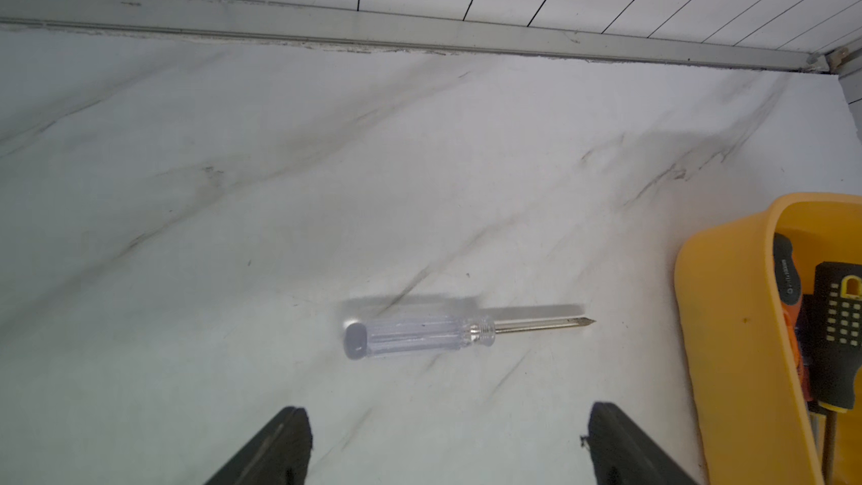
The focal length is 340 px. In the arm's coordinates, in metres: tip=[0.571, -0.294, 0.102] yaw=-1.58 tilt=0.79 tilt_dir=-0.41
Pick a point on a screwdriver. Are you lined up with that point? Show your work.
Screwdriver: pixel (387, 335)
Spot straight below the gripper: (378, 373)
Gap right in the picture: about 0.003 m
Gap up in the picture: about 0.016 m
Picture right, in the arm's axes = (cos(yaw), sin(yaw)) = (cos(-1.58), sin(-1.58)) = (-0.009, -1.000)
Picture up, in the arm's axes = (-sin(yaw), cos(yaw)) = (1.000, -0.009)
Move = gap right * picture right + gap up * picture up = 0.003 * (-0.009, -1.000) + 0.016 * (1.000, -0.009) = (0.016, -0.003) m
Goal = tip + move = (0.571, -0.294) + (0.016, -0.003) = (0.587, -0.297) m
Distance to move = sqrt(0.016^2 + (-0.003)^2) = 0.016 m
Lined up (within 0.02 m)? 0.016 < 0.02, so yes
